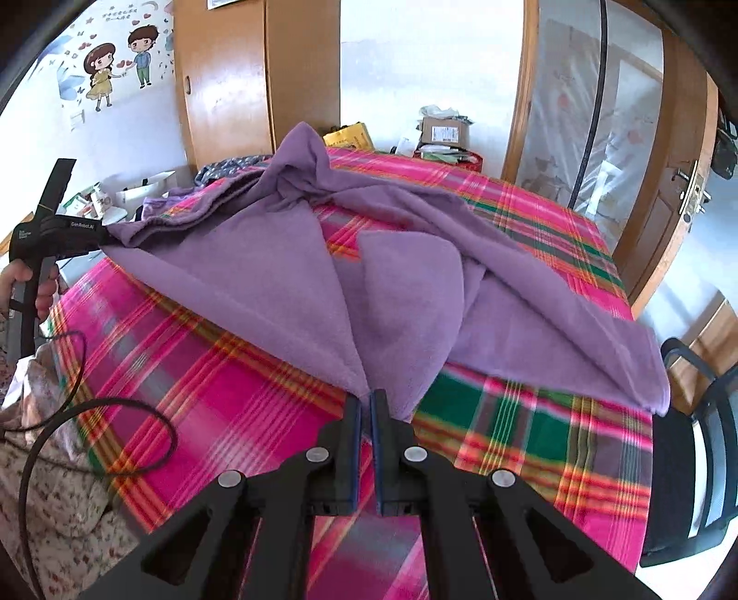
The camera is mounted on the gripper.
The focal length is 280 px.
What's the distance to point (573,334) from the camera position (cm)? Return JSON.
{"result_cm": 19.7}
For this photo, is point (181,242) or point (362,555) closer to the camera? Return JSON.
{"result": "point (362,555)"}
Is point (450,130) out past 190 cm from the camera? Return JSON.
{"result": false}
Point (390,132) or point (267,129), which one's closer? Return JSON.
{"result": "point (267,129)"}
